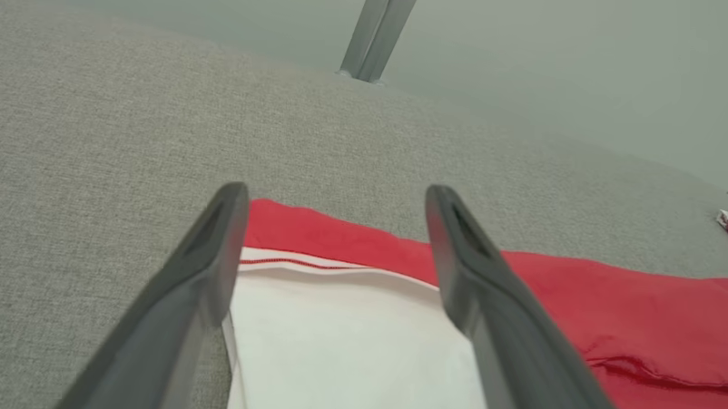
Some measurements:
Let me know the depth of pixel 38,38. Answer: ~296 millimetres
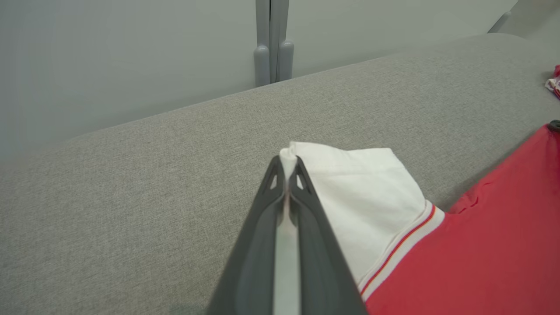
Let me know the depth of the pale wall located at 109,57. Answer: ~407 millimetres
